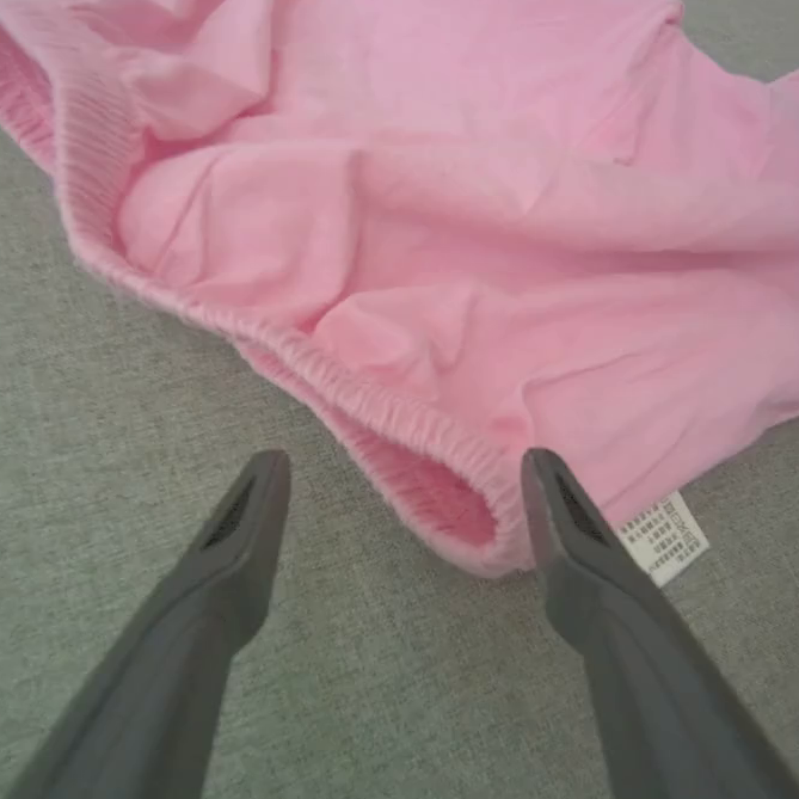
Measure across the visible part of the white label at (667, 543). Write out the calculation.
Actual size ≈ 1.8 cm
Endpoints: (646, 511), (684, 569)
Size in pixels = √((684 − 646)² + (569 − 511)²) = 69 px
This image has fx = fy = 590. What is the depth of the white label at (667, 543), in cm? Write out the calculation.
Depth = focal length × actual size ÷ size in pixels = 590 × 1.8 ÷ 69 = 15.4 cm
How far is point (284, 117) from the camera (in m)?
0.189
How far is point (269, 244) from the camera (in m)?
0.154
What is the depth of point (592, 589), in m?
0.078
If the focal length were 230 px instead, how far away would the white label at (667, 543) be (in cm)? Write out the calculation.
Depth = focal length × actual size ÷ size in pixels = 230 × 1.8 ÷ 69 = 6.0 cm
